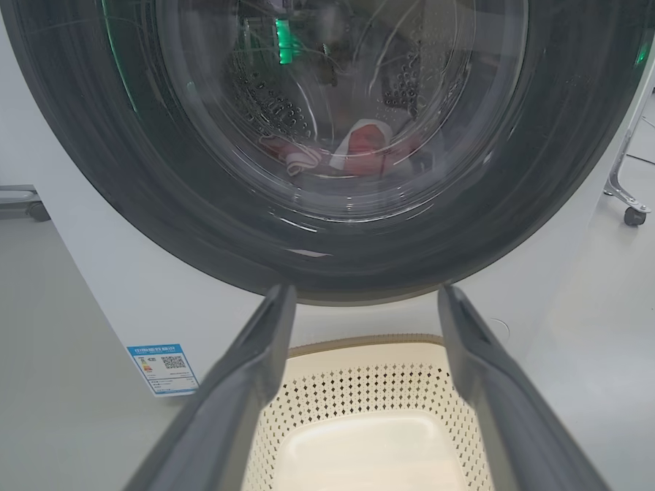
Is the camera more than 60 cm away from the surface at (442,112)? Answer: No.
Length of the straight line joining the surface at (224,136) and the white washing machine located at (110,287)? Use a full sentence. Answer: The segment joining the surface at (224,136) and the white washing machine located at (110,287) has a length of 20.2 cm.
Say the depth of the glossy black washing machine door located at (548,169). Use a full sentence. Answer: The z-distance from the camera to the glossy black washing machine door located at (548,169) is 28.2 cm.
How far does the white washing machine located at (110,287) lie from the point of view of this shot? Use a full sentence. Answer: The camera sees the white washing machine located at (110,287) at a depth of 39.0 cm.
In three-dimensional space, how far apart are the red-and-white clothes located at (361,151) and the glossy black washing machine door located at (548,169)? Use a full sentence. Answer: A string stretched from the red-and-white clothes located at (361,151) to the glossy black washing machine door located at (548,169) would measure 19.2 cm.
